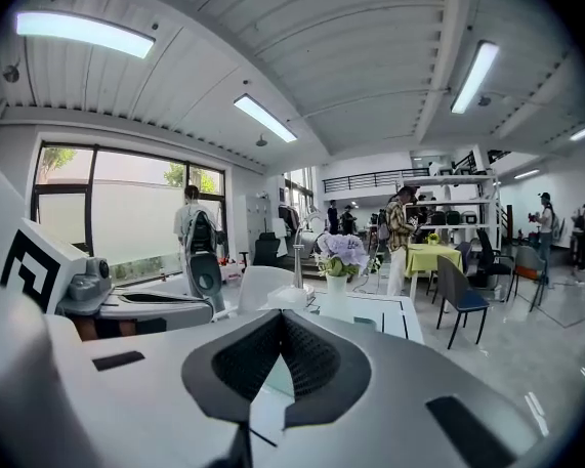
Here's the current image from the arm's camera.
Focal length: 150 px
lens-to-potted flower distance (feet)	1.1
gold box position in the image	can't see any gold box
